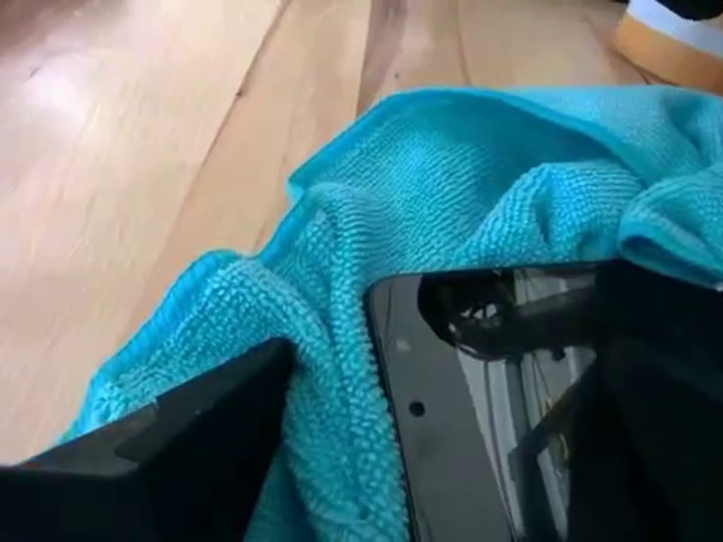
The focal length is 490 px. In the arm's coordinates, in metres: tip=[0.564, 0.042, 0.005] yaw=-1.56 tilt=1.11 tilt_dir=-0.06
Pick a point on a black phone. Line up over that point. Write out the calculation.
Black phone: pixel (482, 395)
Where the gripper would land: (453, 360)
Error right in the picture ~ 0.005 m
Error up in the picture ~ -0.010 m
Picture right, in the arm's axes = (cos(yaw), sin(yaw)) = (cos(-1.56), sin(-1.56)) = (0.011, -1.000)
Picture up, in the arm's axes = (-sin(yaw), cos(yaw)) = (1.000, 0.011)
Move = error right * picture right + error up * picture up = 0.005 * (0.011, -1.000) + (-0.010) * (1.000, 0.011) = (-0.010, -0.005) m
Goal = tip + move = (0.564, 0.042) + (-0.010, -0.005) = (0.554, 0.037) m
Distance to move = sqrt((-0.010)**2 + (-0.005)**2) = 0.011 m
Lined up to begin with (within 0.02 m)? 0.011 < 0.02, so yes
